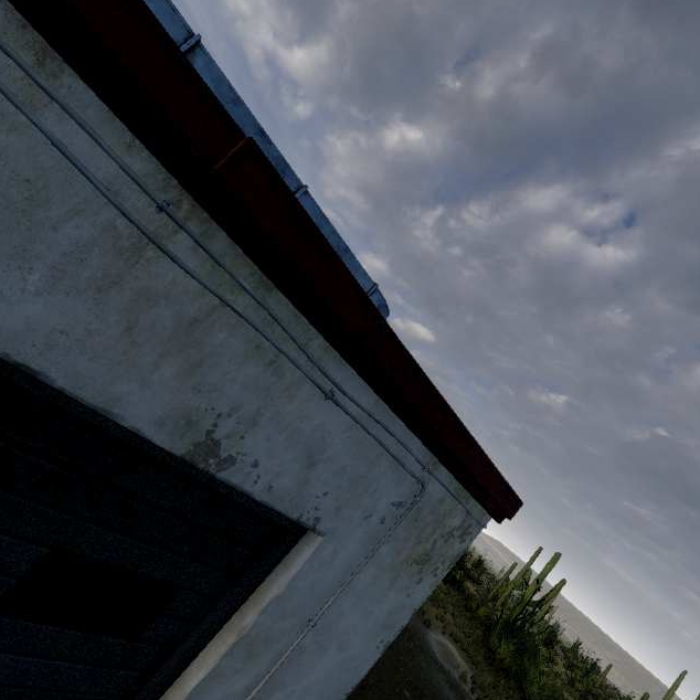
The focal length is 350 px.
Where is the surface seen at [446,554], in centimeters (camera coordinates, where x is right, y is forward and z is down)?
(75, 274, 159)

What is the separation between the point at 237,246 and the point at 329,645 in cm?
261

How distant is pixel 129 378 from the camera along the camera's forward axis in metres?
1.31

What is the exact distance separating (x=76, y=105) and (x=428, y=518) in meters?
2.74

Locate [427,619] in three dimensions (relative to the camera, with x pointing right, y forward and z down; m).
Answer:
(3.39, 15.42, 11.79)

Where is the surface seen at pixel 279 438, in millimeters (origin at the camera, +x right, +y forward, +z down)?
(-338, 1700, 428)

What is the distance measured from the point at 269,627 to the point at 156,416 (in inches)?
60.4

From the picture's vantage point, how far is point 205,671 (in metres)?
1.92

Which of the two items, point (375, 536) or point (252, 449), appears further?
point (375, 536)

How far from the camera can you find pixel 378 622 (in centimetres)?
257

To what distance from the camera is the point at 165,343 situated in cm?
133

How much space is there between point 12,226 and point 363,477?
1841 mm

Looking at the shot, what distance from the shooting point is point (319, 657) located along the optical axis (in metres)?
2.36

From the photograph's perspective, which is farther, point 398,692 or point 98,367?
point 398,692

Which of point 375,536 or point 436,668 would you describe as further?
point 436,668

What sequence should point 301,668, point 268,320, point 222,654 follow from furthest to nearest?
1. point 301,668
2. point 222,654
3. point 268,320

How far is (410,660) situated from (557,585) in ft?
63.6

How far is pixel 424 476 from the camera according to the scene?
2316 mm

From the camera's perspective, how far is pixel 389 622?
8.66 ft

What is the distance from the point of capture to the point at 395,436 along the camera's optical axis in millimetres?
2045

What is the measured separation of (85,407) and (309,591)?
164 centimetres

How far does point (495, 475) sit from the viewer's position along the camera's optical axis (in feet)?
8.41

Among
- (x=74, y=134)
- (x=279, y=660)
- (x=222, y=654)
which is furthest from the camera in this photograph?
(x=279, y=660)
